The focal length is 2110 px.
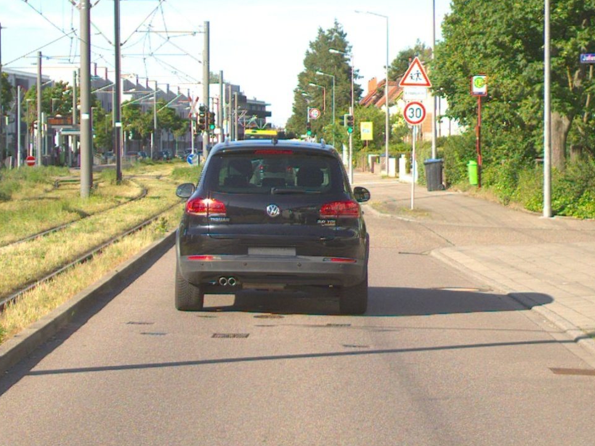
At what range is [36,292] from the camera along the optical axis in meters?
22.8

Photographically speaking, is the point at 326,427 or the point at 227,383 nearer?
the point at 326,427

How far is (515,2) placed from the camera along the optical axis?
50.5 m

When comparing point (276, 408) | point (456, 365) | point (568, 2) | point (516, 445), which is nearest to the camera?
point (516, 445)

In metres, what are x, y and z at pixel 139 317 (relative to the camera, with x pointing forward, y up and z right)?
(19.40, -0.86, -1.44)

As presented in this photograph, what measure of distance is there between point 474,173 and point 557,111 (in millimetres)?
10417

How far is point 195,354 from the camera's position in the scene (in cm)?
1607

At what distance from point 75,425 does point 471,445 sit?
2231 millimetres

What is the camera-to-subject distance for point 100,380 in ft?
46.4

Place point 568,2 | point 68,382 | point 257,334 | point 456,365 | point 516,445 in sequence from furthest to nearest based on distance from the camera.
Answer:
1. point 568,2
2. point 257,334
3. point 456,365
4. point 68,382
5. point 516,445

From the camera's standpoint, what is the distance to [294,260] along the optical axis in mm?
19116

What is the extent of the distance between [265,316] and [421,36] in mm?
32903

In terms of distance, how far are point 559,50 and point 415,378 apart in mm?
39220

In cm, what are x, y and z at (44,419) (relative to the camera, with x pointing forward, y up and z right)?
(1205, -111, -144)

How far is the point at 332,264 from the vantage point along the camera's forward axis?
19206 millimetres

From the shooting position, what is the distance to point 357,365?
15390 millimetres

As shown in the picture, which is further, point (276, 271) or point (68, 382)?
point (276, 271)

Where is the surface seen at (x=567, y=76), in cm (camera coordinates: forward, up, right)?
(4857, 335, 621)

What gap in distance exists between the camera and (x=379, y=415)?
41.1 ft

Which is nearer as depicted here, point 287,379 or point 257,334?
point 287,379

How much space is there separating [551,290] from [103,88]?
34.1 metres

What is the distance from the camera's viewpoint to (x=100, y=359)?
607 inches

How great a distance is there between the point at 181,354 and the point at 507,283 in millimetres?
10685
